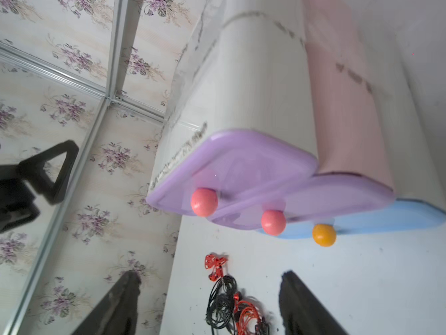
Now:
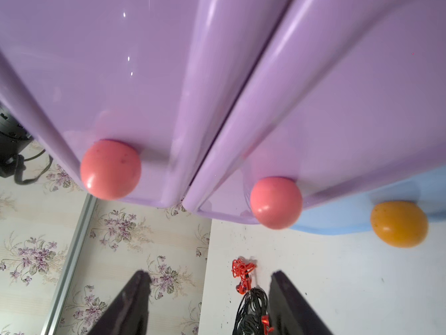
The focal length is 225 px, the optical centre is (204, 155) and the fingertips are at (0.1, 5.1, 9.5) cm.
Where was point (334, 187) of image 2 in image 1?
[299, 216]
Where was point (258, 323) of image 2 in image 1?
[229, 299]
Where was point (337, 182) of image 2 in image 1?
[300, 215]
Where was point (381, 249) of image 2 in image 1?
[313, 247]
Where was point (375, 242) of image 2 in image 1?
[310, 243]
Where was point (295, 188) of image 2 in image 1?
[282, 215]
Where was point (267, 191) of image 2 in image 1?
[270, 217]
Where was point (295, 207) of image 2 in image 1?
[283, 225]
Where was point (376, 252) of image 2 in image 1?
[309, 249]
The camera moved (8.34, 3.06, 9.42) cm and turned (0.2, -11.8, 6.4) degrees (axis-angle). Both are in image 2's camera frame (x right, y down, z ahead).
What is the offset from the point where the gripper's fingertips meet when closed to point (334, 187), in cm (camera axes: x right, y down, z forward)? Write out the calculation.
Same point in image 1: (299, 216)
Lens distortion: small
Corrected for the turn = (299, 216) rotated by (-0.2, 11.8, -6.4) degrees = (367, 209)
Disparity in x = 367 − 334 = 33 px
Pixels from centre = 367 − 204 = 163 px
Depth = (focal length × move right − pixels from centre × move ahead) / disparity = (225 × 8.34 − 163 × 9.42) / 33 = (1876.5 − 1535.46) / 33 = 341.04 / 33 = 10.3 cm
Right of the camera = (x − centre x) × depth / focal length = (334 − 204) × 10.3 / 225 = 6.0 cm
Down from the camera = (y − centre y) × depth / focal length = (187 − 155) × 10.3 / 225 = 1.5 cm
From the fingertips = (right, down, depth) − fingertips = (6.0, 1.5, 10.3) − (0.1, 5.1, 9.5) = (5.9, -3.6, 0.8) cm
Would the fingertips close on that exact spot? no
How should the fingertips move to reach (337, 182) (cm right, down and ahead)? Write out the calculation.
Same point in image 1: (300, 215)
Lens distortion: small
Corrected for the turn = (300, 215) rotated by (-0.2, 11.8, -6.4) degrees = (368, 208)
Disparity in x = 368 − 337 = 31 px
Pixels from centre = 368 − 204 = 164 px
Depth = (focal length × move right − pixels from centre × move ahead) / disparity = (225 × 8.34 − 164 × 9.42) / 31 = (1876.5 − 1544.88) / 31 = 331.62 / 31 = 10.7 cm
Right of the camera = (x − centre x) × depth / focal length = (337 − 204) × 10.7 / 225 = 6.3 cm
Down from the camera = (y − centre y) × depth / focal length = (182 − 155) × 10.7 / 225 = 1.3 cm
From the fingertips = (right, down, depth) − fingertips = (6.3, 1.3, 10.7) − (0.1, 5.1, 9.5) = (6.2, -3.8, 1.2) cm
Would the fingertips close on that exact spot? no
